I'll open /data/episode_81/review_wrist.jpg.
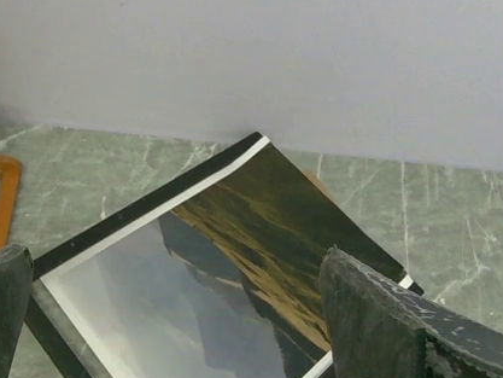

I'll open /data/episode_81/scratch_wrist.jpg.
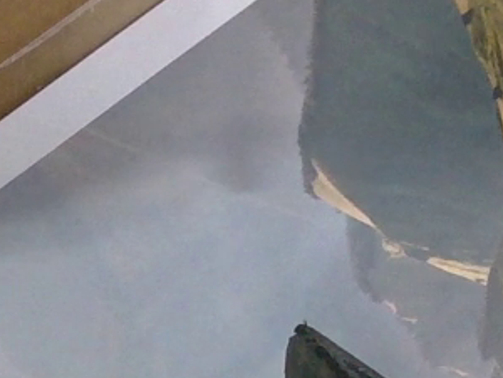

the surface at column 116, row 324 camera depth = 18 centimetres
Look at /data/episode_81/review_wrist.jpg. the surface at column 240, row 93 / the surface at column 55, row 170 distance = 28 centimetres
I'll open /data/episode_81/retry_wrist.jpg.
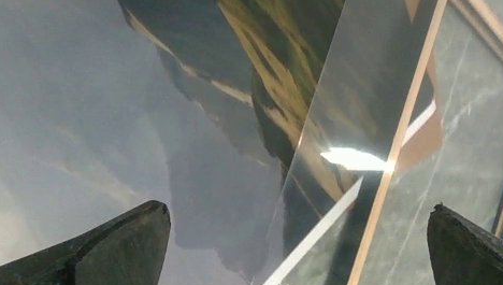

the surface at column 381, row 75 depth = 43 centimetres
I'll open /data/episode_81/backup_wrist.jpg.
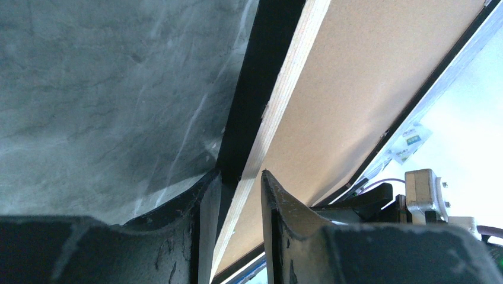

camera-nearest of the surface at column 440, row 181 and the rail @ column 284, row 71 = The rail @ column 284, row 71
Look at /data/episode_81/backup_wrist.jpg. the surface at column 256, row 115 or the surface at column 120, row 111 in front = The surface at column 120, row 111
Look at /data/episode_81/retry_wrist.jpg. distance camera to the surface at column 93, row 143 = 29 centimetres
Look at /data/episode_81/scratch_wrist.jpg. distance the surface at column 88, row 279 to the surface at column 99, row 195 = 2 centimetres
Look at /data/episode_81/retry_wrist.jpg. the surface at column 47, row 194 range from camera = 28 centimetres
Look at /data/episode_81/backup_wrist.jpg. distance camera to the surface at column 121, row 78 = 8 centimetres
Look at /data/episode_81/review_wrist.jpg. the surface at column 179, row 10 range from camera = 63 centimetres
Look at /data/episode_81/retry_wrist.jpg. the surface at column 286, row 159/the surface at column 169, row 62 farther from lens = The surface at column 286, row 159
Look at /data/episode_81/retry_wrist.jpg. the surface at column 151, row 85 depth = 30 centimetres
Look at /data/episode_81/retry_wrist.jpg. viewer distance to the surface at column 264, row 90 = 35 centimetres
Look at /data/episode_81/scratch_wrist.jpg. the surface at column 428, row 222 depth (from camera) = 23 centimetres
